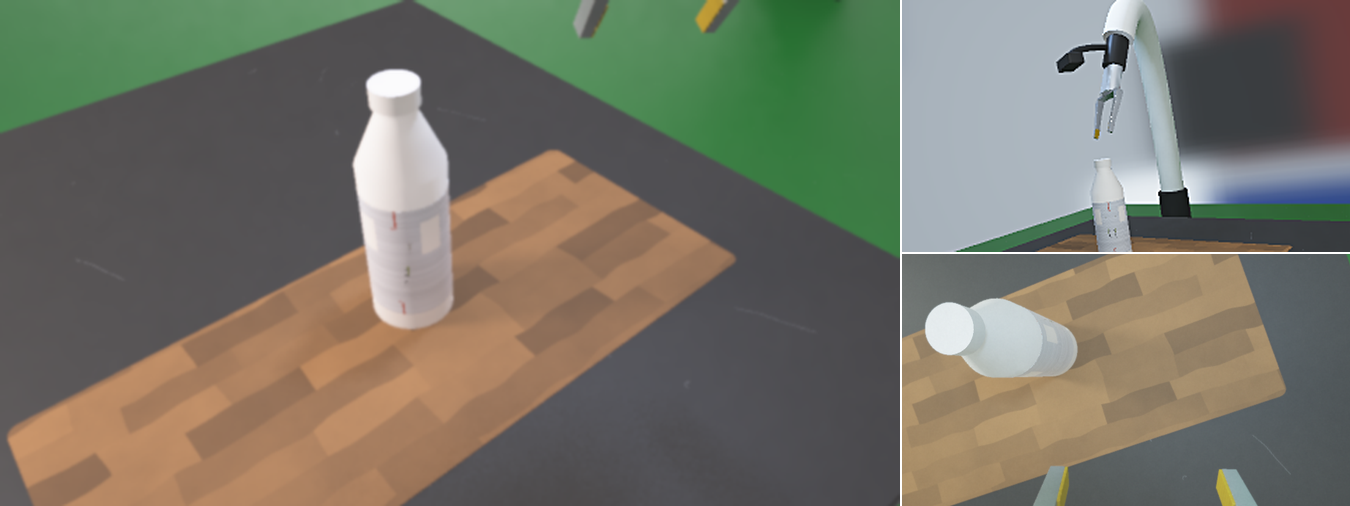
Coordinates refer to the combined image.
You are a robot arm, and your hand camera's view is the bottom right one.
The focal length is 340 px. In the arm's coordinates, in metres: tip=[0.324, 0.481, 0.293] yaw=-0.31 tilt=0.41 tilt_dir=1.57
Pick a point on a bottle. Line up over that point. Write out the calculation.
Bottle: pixel (1001, 339)
Where the gripper would land: (1157, 414)
Error right in the picture ≈ -0.099 m
Error up in the picture ≈ 0.064 m
Picture right, in the arm's axes = (cos(yaw), sin(yaw)) = (cos(-0.31), sin(-0.31)) = (0.952, -0.305)
Picture up, in the arm's axes = (-sin(yaw), cos(yaw)) = (0.305, 0.952)
Move = error right * picture right + error up * picture up = -0.099 * (0.952, -0.305) + 0.064 * (0.305, 0.952) = (-0.075, 0.091) m
Goal = tip + move = (0.324, 0.481) + (-0.075, 0.091) = (0.249, 0.572) m
Length of the move = sqrt((-0.075)^2 + 0.091^2) = 0.118 m
Lined up before moving (within 0.02 m)? 0.118 >= 0.02, so no
